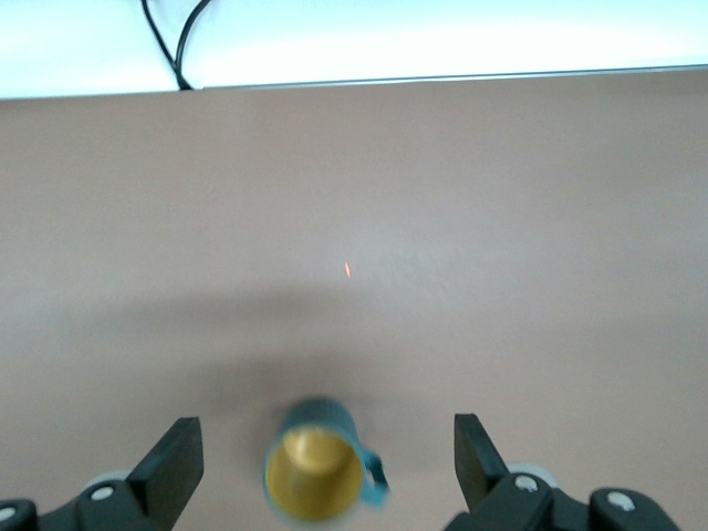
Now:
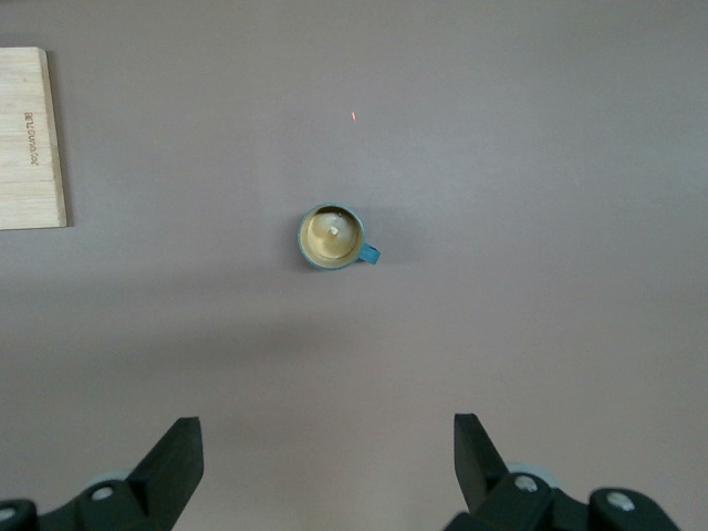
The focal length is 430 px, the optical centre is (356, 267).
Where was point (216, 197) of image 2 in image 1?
[152, 382]
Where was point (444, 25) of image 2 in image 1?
[464, 152]
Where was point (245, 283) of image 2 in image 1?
[190, 507]
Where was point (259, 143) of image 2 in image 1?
[215, 307]
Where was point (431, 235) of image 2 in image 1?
hidden
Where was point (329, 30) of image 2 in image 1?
[312, 158]
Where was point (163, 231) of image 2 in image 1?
[74, 432]
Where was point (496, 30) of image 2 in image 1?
[532, 157]
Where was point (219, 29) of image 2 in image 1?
[166, 158]
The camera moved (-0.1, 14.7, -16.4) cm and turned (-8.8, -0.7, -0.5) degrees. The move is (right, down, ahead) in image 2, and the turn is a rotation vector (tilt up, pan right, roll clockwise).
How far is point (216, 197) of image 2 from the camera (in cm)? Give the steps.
In image 1: (152, 382)
Lens distortion: small
Corrected for the turn = (152, 382) rotated by (8.8, 0.7, 0.5) degrees = (163, 311)
Shift in y = 311 − 197 = 114 px
Pixels from centre = 311 − 267 = 44 px
Depth = (focal length × move down − pixels from centre × move ahead) / shift = (430 × 14.7 − 44 × (-16.4)) / 114 = (6321 − (-721.6)) / 114 = 7042.6 / 114 = 61.8 cm
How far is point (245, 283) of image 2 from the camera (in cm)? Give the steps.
In image 1: (190, 507)
Lens distortion: small
Corrected for the turn = (190, 507) rotated by (8.8, 0.7, 0.5) degrees = (205, 425)
Shift in y = 425 − 283 = 142 px
Pixels from centre = 425 − 267 = 158 px
Depth = (focal length × move down − pixels from centre × move ahead) / shift = (430 × 14.7 − 158 × (-16.4)) / 142 = (6321 − (-2591.2)) / 142 = 8912.2 / 142 = 62.8 cm
